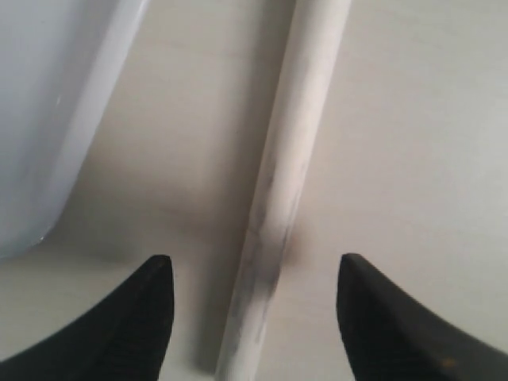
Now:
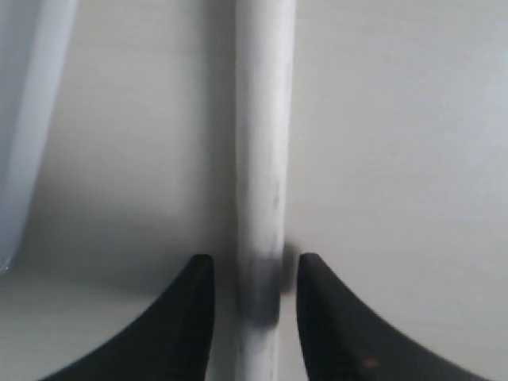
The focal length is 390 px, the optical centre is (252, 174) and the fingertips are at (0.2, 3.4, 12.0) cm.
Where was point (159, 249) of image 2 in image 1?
[178, 231]
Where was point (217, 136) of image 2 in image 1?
[247, 135]
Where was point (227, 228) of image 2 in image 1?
[239, 218]
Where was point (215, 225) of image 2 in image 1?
[230, 214]
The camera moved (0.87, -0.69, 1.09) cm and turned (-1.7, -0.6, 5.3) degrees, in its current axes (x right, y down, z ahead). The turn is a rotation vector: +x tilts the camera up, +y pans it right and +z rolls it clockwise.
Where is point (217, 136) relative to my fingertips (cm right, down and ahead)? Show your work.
Same point in image 1: (247, 135)
Lens distortion: small
Without the rotation = (247, 135) rotated by (1.7, 0.6, -5.3) degrees = (247, 124)
Parallax in x = 247 - 217 = 30 px
Pixels from centre = 247 - 252 = -5 px
Depth = (focal length * move right - pixels from centre * move ahead) / parallax = (390 * 0.87 - (-5) * 1.09) / 30 = (339.3 - (-5.45)) / 30 = 344.75 / 30 = 11.5 cm
Right of the camera = (x - centre x) * depth / focal length = (217 - 252) * 11.5 / 390 = -1.0 cm
Down from the camera = (y - centre y) * depth / focal length = (136 - 174) * 11.5 / 390 = -1.1 cm
From the fingertips = (right, down, depth) - fingertips = (-1.0, -1.1, 11.5) - (0.2, 3.4, 12.0) = (-1.2, -4.5, -0.5) cm
Is that point where the fingertips would close? no
